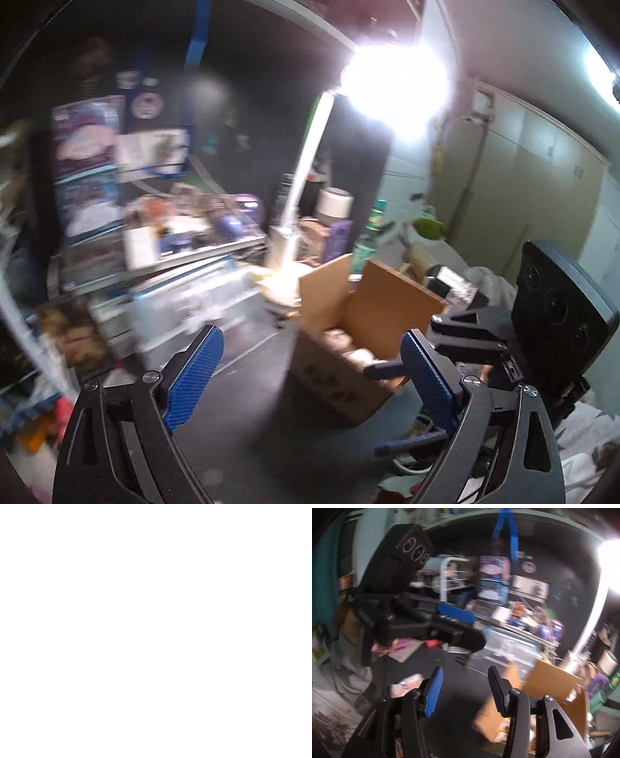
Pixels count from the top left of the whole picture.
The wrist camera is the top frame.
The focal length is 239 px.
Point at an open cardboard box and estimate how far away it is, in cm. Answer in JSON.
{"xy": [337, 310], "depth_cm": 41.4}
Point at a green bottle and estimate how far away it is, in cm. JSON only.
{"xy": [372, 229], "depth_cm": 54.7}
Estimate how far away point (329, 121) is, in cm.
62.6
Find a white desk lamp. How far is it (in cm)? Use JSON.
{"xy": [305, 163], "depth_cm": 44.8}
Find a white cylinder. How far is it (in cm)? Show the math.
Location: (336, 202)
Edge pixels: (318, 199), (350, 207)
Apparent size = √((350 - 318)² + (207 - 199)²) = 33 px
Actual size ≈ 9.3 cm
Distance from the camera = focal length × actual size / apparent size = 239 × 9.3 / 33 = 67.4 cm
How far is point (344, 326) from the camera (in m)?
0.453
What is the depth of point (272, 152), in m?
0.570
